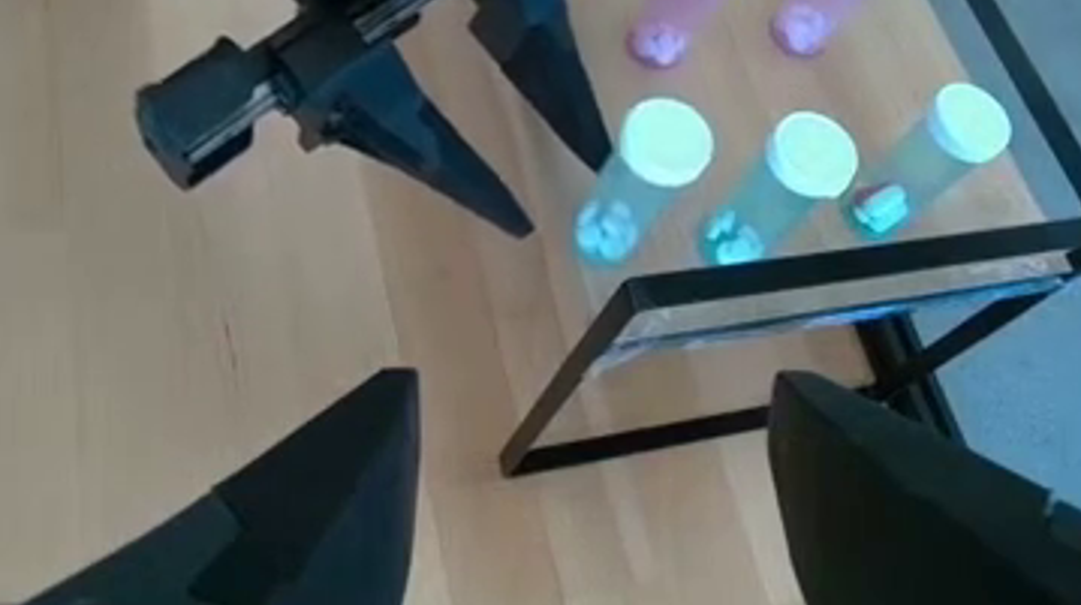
> Does the white cap at pixel (663, 130) stretch wider than 1.1 cm? (yes/no)
Yes.
> Could you estimate how far the white cap at pixel (663, 130) is from the camera? Measure in cm.
28.2 cm.
